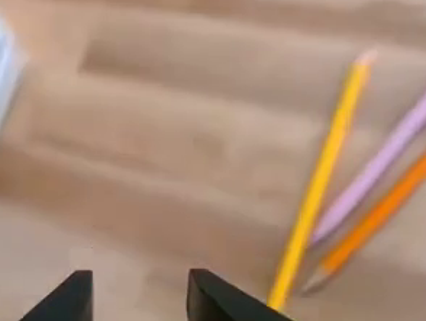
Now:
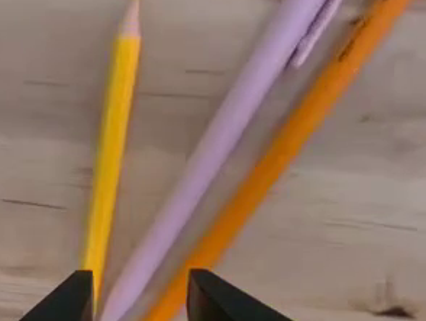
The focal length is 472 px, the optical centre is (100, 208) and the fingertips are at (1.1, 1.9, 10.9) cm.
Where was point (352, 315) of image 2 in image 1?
out of view
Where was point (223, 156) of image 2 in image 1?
[410, 136]
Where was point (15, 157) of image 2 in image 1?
[278, 126]
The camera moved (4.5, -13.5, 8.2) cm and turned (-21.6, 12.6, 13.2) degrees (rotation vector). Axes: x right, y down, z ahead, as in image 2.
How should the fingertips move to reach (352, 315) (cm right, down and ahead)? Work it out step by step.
In image 1: out of view, so can't triangulate
Depth by eye ≈ 15.5 cm
Right of the camera = (x - centre x) × depth / focal length = (352 - 100) × 15.5 / 472 = 8.3 cm
Down from the camera = (y - centre y) × depth / focal length = (315 - 208) × 15.5 / 472 = 3.5 cm
Offset = (right, down, depth) - fingertips = (8.3, 3.5, 15.5) - (1.1, 1.9, 10.9) = (7.2, 1.6, 4.6) cm
Between the fingers? no
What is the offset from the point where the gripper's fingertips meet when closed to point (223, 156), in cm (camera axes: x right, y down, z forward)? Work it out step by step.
In image 1: (410, 136)
Lens distortion: small
Without the rotation = (410, 136) rotated by (21.6, -12.6, -13.2) degrees = (269, -111)
Parallax in y = -111 - 156 = -267 px
Pixels from centre = -111 - 208 = -319 px
Depth = (focal length × move down - pixels from centre × move ahead) / parallax = (472 × (-13.5) - (-319) × 8.2) / (-267) = (-6372 - (-2615.8)) / (-267) = -3756.2 / (-267) = 14.1 cm
Right of the camera = (x - centre x) × depth / focal length = (223 - 100) × 14.1 / 472 = 3.7 cm
Down from the camera = (y - centre y) × depth / focal length = (156 - 208) × 14.1 / 472 = -1.6 cm
Offset = (right, down, depth) - fingertips = (3.7, -1.6, 14.1) - (1.1, 1.9, 10.9) = (2.6, -3.5, 3.2) cm
Between the fingers? no
